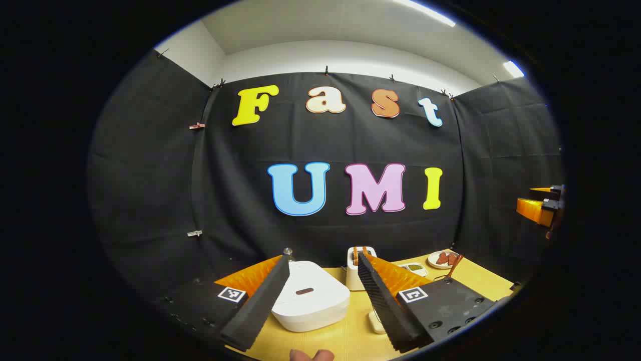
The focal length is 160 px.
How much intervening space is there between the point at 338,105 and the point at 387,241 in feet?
3.080

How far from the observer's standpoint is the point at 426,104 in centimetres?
82.4

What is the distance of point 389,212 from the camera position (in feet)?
2.632

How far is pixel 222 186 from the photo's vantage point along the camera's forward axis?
2.597ft

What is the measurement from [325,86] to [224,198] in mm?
984

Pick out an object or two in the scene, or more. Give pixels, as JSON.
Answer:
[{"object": "white rice cooker", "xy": [310, 296]}]

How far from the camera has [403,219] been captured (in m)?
0.793

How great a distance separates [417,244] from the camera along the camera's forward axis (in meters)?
0.778

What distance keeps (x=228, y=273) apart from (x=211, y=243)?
24.5 centimetres

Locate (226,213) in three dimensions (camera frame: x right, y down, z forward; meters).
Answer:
(-0.547, 0.198, 0.788)

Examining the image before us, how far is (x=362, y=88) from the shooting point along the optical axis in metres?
0.842

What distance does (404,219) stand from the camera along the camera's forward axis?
31.21 inches

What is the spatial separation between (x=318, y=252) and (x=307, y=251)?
0.063m

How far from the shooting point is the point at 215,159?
2.597 feet

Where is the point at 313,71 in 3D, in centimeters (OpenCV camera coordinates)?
(-5.7, -87.4, 85.1)
